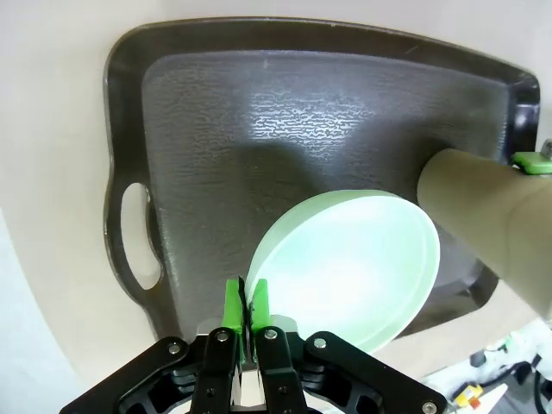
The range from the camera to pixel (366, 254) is 17.6 cm.
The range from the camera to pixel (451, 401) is 81.4 cm.
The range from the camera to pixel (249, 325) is 12.5 cm.
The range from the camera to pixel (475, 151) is 26.1 cm.
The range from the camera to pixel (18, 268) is 21.2 cm.
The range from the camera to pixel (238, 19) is 16.0 cm.
